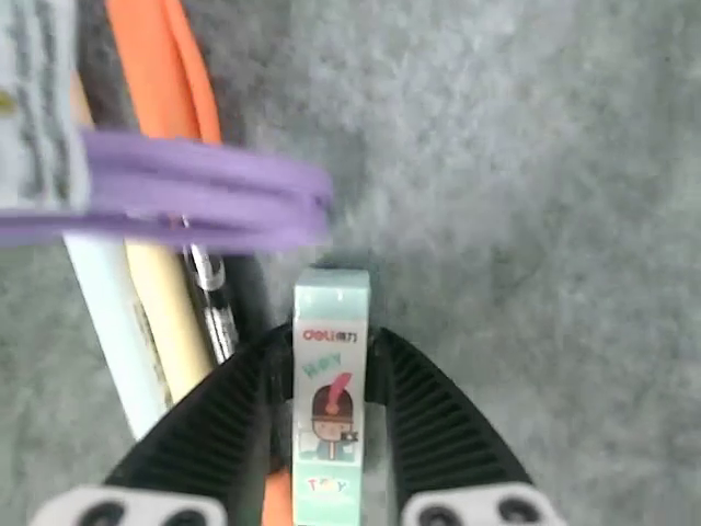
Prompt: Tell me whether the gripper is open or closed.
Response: The gripper is closed around an object.

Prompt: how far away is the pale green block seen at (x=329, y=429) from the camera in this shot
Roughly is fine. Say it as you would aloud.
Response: Eleven centimetres.

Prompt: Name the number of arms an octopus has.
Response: Eight

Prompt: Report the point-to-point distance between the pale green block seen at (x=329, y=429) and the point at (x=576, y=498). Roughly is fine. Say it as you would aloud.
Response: Eight centimetres.

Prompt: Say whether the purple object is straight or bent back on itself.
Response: Bent back on itself

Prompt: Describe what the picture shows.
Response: A gripper's black fingers are around a pale green block with a cartoon figure on it, on a mottled grey surface beside several pen-like items and a purple looped object.

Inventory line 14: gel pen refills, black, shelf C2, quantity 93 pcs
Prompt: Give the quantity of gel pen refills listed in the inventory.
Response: 93 pcs

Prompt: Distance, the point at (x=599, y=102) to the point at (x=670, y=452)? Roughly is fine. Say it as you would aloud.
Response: Ten centimetres.

